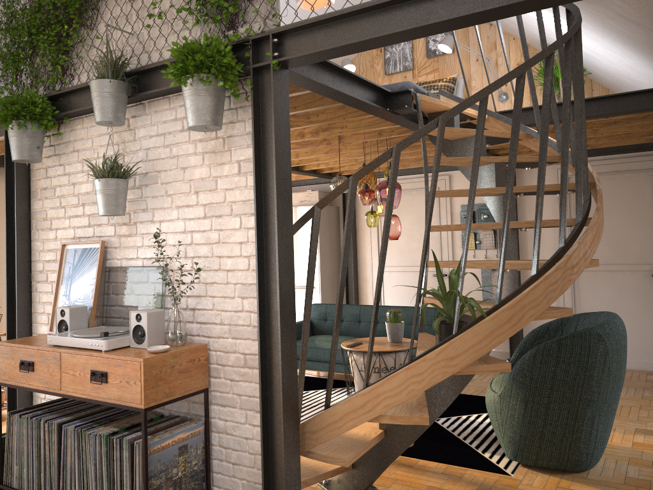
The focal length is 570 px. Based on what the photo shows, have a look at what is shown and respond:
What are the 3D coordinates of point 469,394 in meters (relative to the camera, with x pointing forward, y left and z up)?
(5.35, -1.35, -1.64)

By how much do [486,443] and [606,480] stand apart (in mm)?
855

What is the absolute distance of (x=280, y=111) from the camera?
276 cm

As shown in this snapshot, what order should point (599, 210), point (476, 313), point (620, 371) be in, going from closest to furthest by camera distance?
point (476, 313) → point (599, 210) → point (620, 371)

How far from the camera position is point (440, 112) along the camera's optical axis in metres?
4.26

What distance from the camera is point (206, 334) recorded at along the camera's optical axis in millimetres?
3046

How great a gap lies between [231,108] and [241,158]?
276 millimetres

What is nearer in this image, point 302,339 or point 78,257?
point 302,339

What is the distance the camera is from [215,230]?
3.03 meters

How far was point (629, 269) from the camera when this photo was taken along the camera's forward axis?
6153 mm

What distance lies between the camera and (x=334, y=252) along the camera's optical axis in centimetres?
793

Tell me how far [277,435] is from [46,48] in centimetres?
281

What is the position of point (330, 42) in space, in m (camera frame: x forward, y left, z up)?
(2.61, -0.02, 0.83)

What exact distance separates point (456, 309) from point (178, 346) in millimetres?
1428

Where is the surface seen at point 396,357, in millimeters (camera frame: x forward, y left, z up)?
(4524, -564, -1093)

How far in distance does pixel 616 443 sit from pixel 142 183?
3.66m

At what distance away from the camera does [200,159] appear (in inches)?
122

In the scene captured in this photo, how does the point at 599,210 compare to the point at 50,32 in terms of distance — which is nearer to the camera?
the point at 599,210

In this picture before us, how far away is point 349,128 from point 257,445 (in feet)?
8.74

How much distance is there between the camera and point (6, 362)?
3.24m

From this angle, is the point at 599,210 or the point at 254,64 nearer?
the point at 254,64

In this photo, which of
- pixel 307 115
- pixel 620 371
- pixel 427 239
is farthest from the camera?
pixel 307 115

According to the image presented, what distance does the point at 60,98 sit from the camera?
364cm
